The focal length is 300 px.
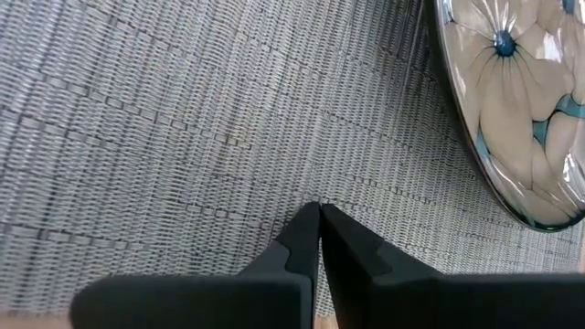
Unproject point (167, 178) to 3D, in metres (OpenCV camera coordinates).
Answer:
(-0.035, 0.003, 0.082)

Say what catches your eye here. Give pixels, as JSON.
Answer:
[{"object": "mat", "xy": [183, 137]}, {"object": "plate", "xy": [512, 100]}]

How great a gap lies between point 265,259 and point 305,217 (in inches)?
1.09

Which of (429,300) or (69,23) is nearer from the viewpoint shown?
(429,300)

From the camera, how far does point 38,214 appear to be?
7.0 cm

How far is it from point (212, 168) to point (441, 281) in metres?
0.067

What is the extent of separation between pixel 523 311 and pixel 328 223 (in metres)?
0.055

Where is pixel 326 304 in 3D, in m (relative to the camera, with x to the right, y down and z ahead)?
(0.011, 0.049, 0.104)

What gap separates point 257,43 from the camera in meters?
0.090

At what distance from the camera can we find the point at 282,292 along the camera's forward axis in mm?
34

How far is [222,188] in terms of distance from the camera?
0.088 meters

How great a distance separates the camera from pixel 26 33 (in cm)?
7.0

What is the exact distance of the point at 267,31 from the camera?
3.59 inches

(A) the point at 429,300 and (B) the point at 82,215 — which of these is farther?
(B) the point at 82,215

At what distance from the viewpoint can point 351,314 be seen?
0.230 ft

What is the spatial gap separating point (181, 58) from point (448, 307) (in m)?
0.082

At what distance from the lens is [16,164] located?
6.8 centimetres
